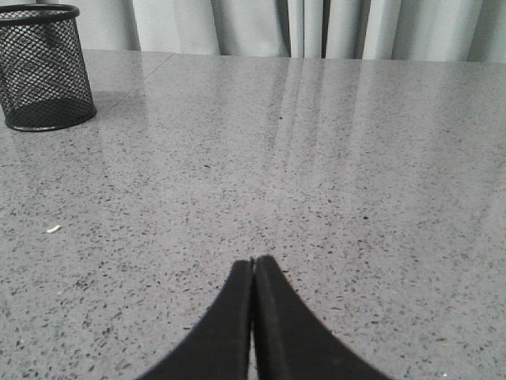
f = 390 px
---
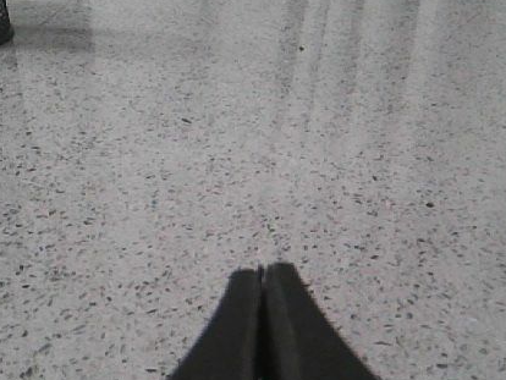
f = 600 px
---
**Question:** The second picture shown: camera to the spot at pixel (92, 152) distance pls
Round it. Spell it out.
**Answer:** twenty-eight centimetres

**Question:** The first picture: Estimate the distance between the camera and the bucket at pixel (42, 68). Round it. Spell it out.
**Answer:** thirty-four centimetres

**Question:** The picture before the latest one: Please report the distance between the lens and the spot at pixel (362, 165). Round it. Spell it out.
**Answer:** thirty-one centimetres

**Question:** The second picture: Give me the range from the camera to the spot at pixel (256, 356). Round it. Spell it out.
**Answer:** eight centimetres

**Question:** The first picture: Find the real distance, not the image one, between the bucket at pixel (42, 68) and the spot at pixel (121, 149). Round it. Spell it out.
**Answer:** ten centimetres

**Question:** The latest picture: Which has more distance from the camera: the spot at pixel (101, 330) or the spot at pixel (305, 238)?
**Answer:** the spot at pixel (305, 238)

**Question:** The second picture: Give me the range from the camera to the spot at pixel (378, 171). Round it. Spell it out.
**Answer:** twenty-seven centimetres

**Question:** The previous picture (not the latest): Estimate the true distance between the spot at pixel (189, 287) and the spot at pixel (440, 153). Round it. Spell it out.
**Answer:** twenty-five centimetres

